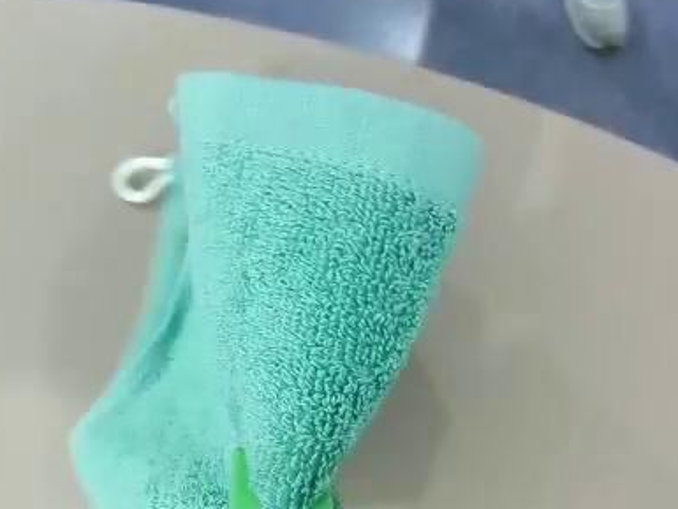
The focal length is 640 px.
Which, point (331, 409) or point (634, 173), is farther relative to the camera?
point (634, 173)

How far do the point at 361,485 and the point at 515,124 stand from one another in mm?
167

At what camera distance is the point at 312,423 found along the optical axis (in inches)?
5.09

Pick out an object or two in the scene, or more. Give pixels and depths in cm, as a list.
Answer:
- green towel (303,349): 13.2 cm

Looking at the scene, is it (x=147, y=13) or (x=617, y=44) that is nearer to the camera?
(x=147, y=13)

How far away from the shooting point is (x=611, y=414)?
252 mm

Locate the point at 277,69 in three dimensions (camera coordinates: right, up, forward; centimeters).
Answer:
(-2.6, 8.2, 27.4)

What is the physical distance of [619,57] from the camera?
1121 mm

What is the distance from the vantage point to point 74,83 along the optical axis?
0.942 feet

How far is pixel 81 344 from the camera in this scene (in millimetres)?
281

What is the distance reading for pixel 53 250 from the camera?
0.933 ft

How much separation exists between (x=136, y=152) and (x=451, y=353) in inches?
6.53

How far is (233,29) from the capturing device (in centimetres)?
27.9

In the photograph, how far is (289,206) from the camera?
0.446 ft

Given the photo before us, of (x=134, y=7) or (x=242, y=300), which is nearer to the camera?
(x=242, y=300)

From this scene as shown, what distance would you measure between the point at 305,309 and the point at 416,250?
2.8 centimetres

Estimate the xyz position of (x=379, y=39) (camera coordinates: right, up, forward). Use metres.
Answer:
(0.083, 0.410, 1.177)

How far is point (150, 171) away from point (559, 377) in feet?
0.66
